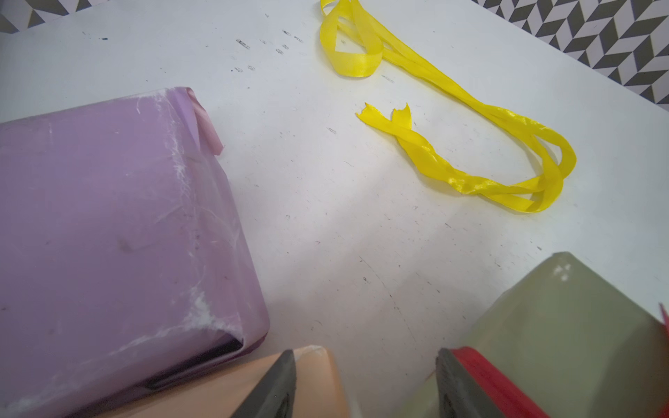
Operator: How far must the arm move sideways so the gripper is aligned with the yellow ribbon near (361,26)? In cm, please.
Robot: 1.3 centimetres to the right or so.
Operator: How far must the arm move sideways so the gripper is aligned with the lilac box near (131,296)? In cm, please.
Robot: 8.6 centimetres to the left or so.
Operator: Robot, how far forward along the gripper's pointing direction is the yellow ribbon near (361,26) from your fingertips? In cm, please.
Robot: Approx. 29.0 centimetres.
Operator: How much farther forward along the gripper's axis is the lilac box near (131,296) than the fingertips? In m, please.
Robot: About 0.006 metres, forward only.
